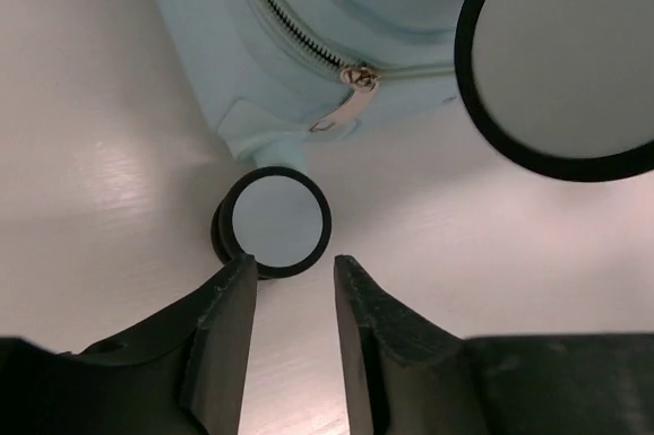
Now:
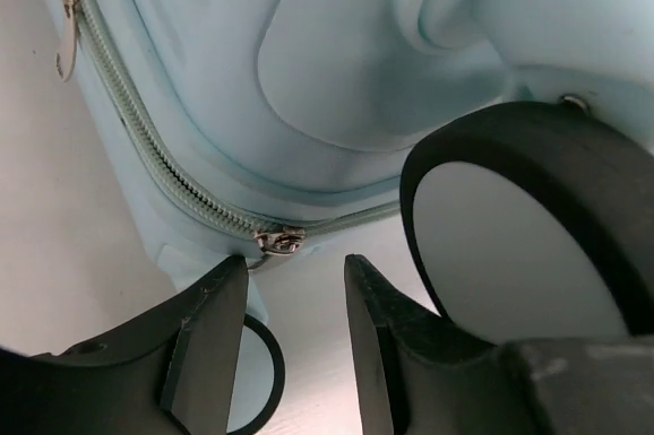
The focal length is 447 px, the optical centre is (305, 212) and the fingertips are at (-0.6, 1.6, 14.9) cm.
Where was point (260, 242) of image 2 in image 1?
[347, 76]
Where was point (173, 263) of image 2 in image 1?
[239, 124]
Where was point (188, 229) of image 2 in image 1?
[281, 69]
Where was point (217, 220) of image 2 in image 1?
[310, 57]
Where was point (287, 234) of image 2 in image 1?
[368, 72]
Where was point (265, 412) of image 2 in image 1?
[312, 256]
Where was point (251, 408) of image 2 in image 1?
[300, 250]
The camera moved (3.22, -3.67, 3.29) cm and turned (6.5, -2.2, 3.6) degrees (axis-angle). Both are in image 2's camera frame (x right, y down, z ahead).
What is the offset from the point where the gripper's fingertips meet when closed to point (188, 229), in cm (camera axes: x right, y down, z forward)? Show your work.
Same point in image 1: (281, 69)
Lens distortion: small
Without the rotation = (281, 69) rotated by (-6.5, 2.2, -3.6) degrees = (292, 125)
Disparity in x = 292 - 188 = 104 px
Pixels from centre = 292 - 305 = -13 px
Depth = (focal length · move right - pixels from centre · move ahead) / disparity = (447 · 3.22 - (-13) · 3.29) / 104 = (1439.34 - (-42.77)) / 104 = 1482.11 / 104 = 14.3 cm
Right of the camera = (x - centre x) · depth / focal length = (188 - 305) · 14.3 / 447 = -3.7 cm
Down from the camera = (y - centre y) · depth / focal length = (229 - 212) · 14.3 / 447 = 0.5 cm
From the fingertips = (right, down, depth) - fingertips = (-3.7, 0.5, 14.3) - (-0.6, 1.6, 14.9) = (-3.1, -1.1, -0.6) cm
Is that point where the fingertips would close? maybe
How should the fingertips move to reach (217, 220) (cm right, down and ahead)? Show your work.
Same point in image 1: (310, 57)
Lens distortion: small
Without the rotation = (310, 57) rotated by (-6.5, 2.2, -3.6) degrees = (319, 111)
Disparity in y = 111 - 220 = -109 px
Pixels from centre = 111 - 212 = -101 px
Depth = (focal length · move down - pixels from centre · move ahead) / disparity = (447 · (-3.67) - (-101) · 3.29) / (-109) = (-1640.49 - (-332.29)) / (-109) = -1308.2 / (-109) = 12.0 cm
Right of the camera = (x - centre x) · depth / focal length = (217 - 305) · 12.0 / 447 = -2.4 cm
Down from the camera = (y - centre y) · depth / focal length = (220 - 212) · 12.0 / 447 = 0.2 cm
From the fingertips = (right, down, depth) - fingertips = (-2.4, 0.2, 12.0) - (-0.6, 1.6, 14.9) = (-1.8, -1.4, -2.9) cm
Is that point where the fingertips would close? no
